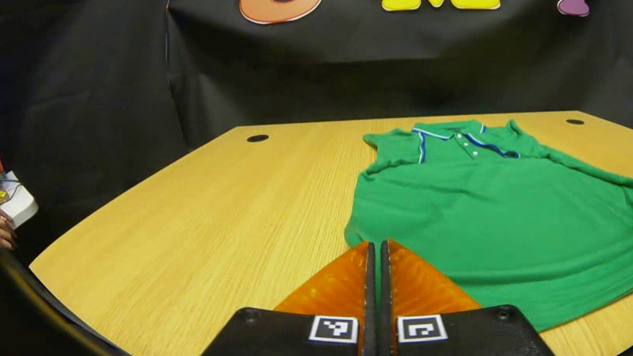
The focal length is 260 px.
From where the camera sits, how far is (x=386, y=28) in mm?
462

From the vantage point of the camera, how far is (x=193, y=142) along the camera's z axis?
782 millimetres

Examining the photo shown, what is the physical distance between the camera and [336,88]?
22.41 inches

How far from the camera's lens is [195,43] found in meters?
0.612

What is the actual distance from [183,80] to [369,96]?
1.976 feet

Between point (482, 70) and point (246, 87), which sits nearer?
point (482, 70)

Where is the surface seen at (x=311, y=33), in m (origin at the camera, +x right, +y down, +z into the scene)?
(-0.035, -0.392, 0.519)

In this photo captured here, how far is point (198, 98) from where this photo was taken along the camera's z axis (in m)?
0.700

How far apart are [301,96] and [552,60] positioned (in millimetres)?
687

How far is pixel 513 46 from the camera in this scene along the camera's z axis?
38.3cm

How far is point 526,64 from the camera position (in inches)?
15.46

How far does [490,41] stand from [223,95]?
74.3 cm

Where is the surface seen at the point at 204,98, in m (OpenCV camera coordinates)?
(-0.363, -0.259, 0.694)

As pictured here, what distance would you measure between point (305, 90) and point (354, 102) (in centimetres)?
12.9

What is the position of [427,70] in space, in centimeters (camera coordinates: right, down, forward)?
(24.7, -28.2, 48.3)

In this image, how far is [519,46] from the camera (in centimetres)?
37.7

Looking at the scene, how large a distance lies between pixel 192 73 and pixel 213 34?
6.06 inches

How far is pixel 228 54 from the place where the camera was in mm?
604

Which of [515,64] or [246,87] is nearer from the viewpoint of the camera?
[515,64]

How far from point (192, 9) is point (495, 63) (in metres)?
0.911
